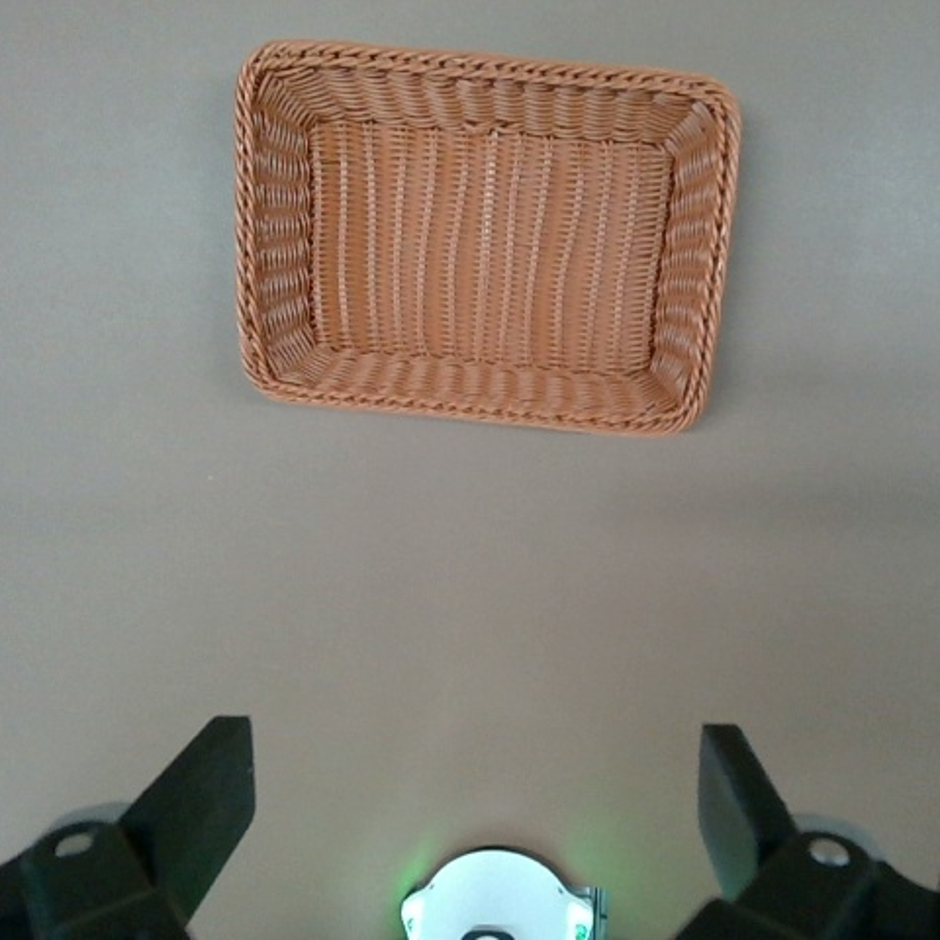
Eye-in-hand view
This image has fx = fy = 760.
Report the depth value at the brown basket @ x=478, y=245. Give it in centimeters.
58.6 cm

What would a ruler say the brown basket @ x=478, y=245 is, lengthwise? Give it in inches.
13.5 in

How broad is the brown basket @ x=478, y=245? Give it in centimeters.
24.4 cm

